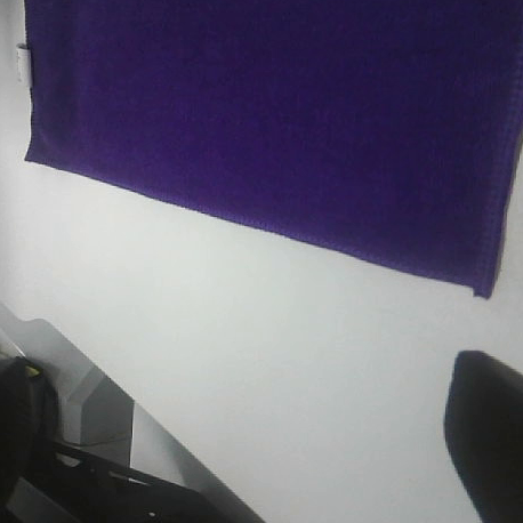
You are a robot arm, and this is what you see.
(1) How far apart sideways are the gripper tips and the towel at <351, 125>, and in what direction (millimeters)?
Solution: 47 mm right
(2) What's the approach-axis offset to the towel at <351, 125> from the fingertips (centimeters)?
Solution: 12.3 cm
